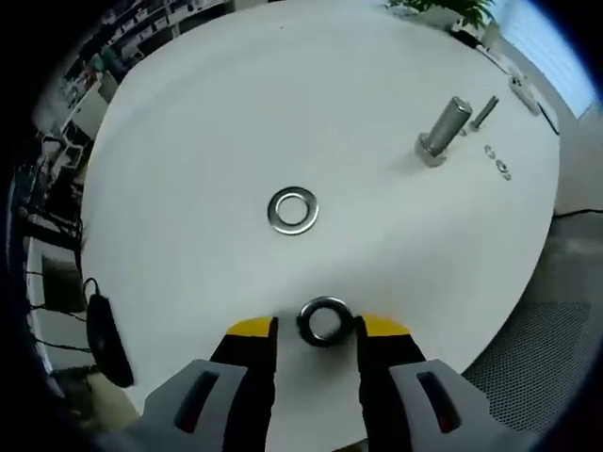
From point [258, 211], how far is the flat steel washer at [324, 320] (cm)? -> Estimated: 9.3 cm.
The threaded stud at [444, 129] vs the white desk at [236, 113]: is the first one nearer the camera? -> yes
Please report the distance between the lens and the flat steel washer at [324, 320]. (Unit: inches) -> Approximately 5.0 in.
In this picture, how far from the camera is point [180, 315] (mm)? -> About 127 mm.
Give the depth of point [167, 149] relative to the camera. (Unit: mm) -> Somewhere near 169 mm.
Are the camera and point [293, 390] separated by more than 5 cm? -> yes
